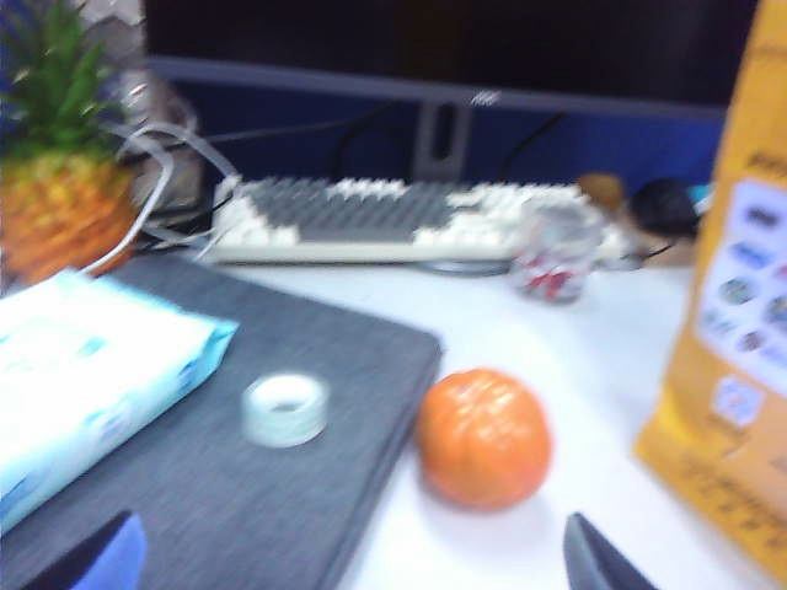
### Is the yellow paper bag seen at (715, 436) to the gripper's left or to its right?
right

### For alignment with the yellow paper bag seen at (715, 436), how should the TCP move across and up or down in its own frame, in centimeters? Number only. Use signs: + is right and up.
[17.2, -12.9]

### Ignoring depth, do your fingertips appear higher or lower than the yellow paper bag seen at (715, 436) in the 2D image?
lower

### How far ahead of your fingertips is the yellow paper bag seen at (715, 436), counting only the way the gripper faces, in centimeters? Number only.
16.0

